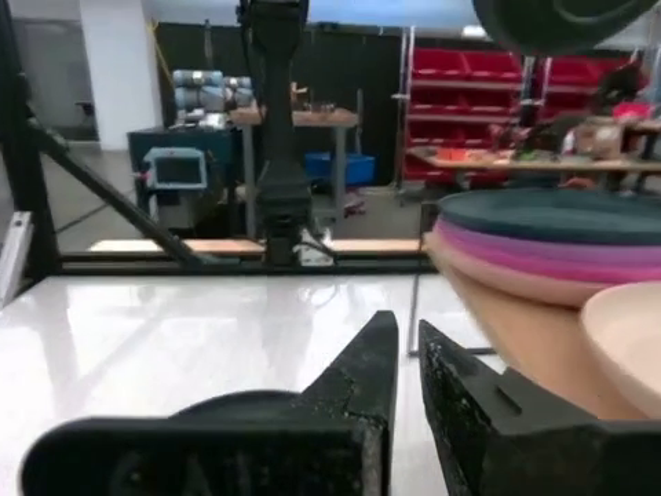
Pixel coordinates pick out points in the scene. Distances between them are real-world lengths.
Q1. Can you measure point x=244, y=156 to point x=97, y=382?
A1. ~231.2 centimetres

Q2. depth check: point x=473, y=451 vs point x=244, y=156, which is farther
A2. point x=244, y=156

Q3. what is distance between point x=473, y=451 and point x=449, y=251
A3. ~27.5 centimetres

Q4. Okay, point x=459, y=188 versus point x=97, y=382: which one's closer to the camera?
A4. point x=97, y=382

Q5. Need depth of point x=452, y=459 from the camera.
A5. ~7.6 centimetres

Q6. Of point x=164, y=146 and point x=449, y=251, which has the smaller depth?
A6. point x=449, y=251

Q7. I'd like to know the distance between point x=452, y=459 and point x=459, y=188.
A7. ~297.8 centimetres

